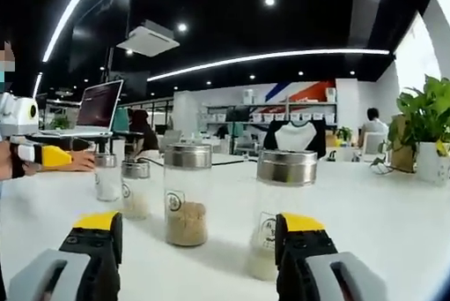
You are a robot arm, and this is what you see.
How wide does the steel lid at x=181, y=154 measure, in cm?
Looks like 2.5 cm.

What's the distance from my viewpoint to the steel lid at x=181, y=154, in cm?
Depth: 18.9 cm.

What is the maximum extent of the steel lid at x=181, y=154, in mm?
I make the steel lid at x=181, y=154 about 50 mm.

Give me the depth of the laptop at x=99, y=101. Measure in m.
Its depth is about 0.806 m.

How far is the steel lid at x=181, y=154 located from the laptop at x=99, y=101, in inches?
They're about 31.1 in apart.

